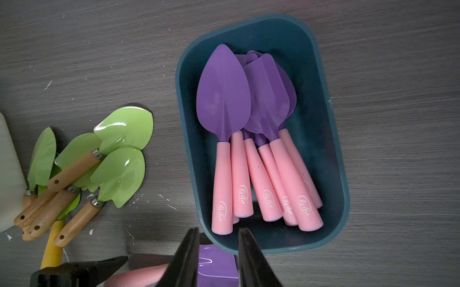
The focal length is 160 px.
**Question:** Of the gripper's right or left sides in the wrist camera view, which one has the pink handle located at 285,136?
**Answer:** right

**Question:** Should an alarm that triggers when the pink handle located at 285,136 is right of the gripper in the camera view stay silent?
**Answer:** no

